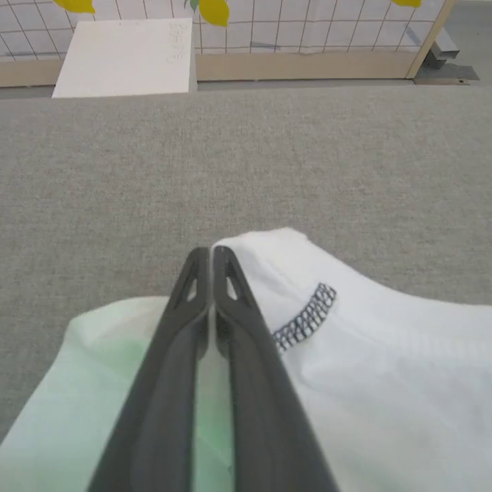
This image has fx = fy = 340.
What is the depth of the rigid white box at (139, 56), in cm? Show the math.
True size: about 23.5 cm
Edges: (64, 60), (194, 54)
Apparent size = sqrt((194 - 64)^2 + (60 - 54)^2) = 130 px
Depth = focal length * true size / apparent size = 340 * 23.5 / 130 = 61.5 cm
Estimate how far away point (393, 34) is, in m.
0.625
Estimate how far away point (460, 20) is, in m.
0.764
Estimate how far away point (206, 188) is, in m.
0.165
